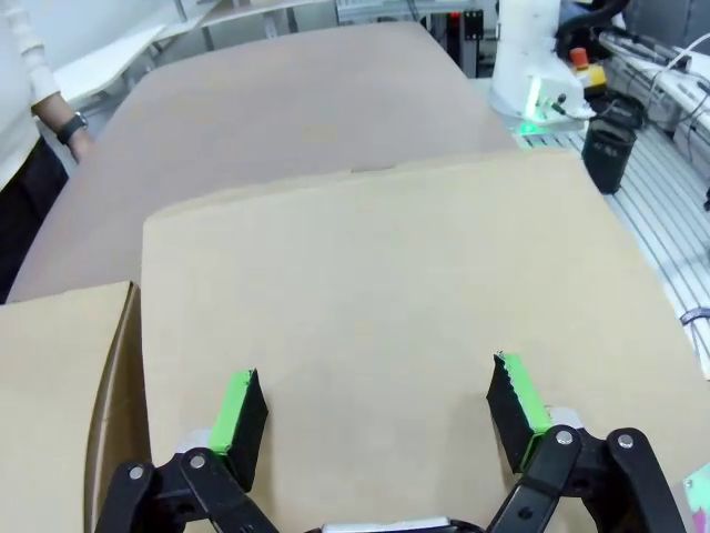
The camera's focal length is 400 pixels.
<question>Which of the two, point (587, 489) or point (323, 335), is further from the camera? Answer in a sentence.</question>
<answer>Point (323, 335) is farther.</answer>
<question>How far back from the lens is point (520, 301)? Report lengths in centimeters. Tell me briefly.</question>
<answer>15.7 centimetres, roughly.</answer>
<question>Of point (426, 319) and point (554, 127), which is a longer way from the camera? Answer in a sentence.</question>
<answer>Point (554, 127) is the more distant one.</answer>
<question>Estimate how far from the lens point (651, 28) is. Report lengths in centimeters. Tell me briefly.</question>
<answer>About 195.2 centimetres from the camera.</answer>
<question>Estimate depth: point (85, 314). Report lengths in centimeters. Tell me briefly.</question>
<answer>18.8 centimetres, roughly.</answer>
